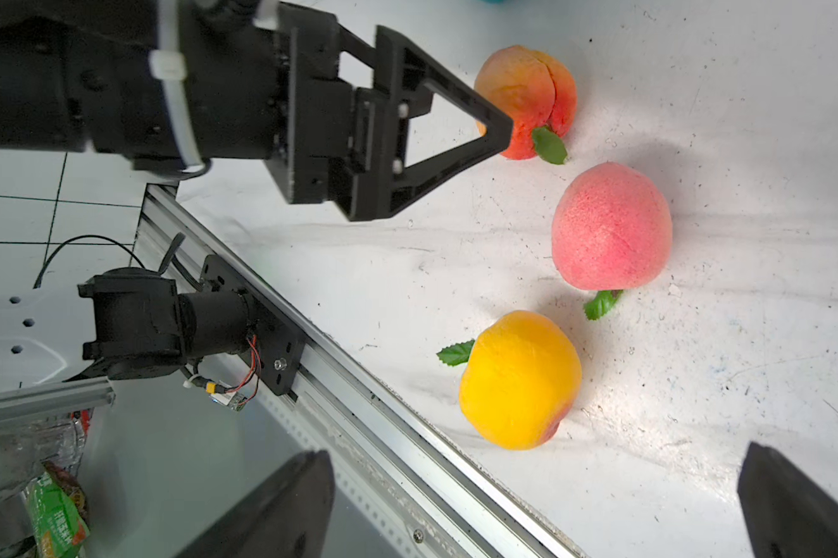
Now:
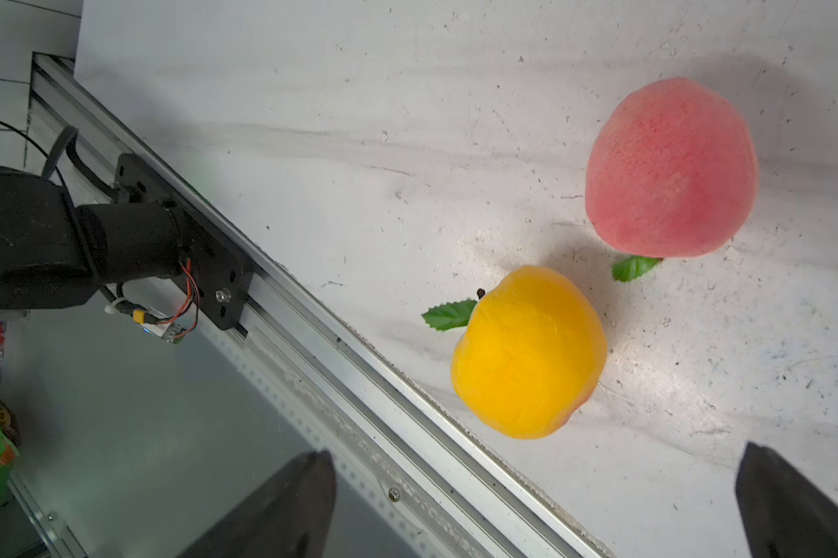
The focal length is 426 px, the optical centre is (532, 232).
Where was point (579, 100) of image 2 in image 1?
[552, 184]
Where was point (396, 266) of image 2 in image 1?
[419, 326]
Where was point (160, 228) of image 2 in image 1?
[235, 310]
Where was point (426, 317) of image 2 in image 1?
[439, 355]
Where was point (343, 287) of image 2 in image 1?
[377, 349]
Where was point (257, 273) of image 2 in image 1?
[308, 344]
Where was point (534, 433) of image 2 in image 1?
[524, 442]
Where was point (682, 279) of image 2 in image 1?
[639, 313]
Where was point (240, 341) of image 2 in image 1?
[291, 405]
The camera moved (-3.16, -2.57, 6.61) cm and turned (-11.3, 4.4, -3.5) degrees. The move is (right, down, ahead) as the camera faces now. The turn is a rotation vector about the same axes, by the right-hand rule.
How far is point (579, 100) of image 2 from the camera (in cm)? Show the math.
Match in image 1: (552, 184)
Lens distortion: small, but non-square pixels can throw off triangulation
Depth by eye ≈ 23.9 cm
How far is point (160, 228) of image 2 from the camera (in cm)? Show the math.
Match in image 1: (235, 310)
Lens distortion: small
Corrected for the turn = (235, 310) rotated by (11.3, -4.4, 3.5) degrees = (186, 207)
Parallax in x = 186 - 160 = 26 px
Pixels from centre = 186 - 532 = -346 px
Depth = (focal length × move right - pixels from centre × move ahead) / parallax = (426 × (-3.16) - (-346) × 6.61) / 26 = (-1346.16 - (-2287.06)) / 26 = 940.9 / 26 = 36.2 cm
